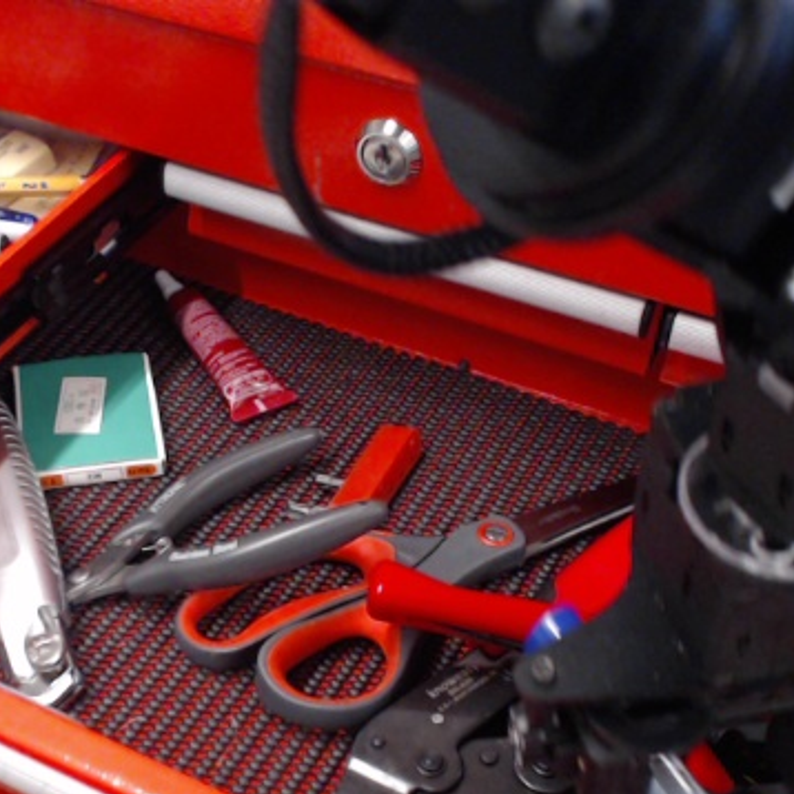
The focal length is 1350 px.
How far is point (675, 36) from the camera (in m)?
0.138
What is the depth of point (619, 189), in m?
0.148
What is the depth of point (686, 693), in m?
0.280
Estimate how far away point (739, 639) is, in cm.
26.7
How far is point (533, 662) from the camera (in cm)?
28.7
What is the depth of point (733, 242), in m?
0.177
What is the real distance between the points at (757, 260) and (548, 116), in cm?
5.6
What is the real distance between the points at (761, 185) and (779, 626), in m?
0.119
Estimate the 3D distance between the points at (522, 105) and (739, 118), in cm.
2.3
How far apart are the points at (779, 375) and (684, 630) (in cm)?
7.5
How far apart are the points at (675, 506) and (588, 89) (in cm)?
14.7
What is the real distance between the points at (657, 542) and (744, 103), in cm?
16.1
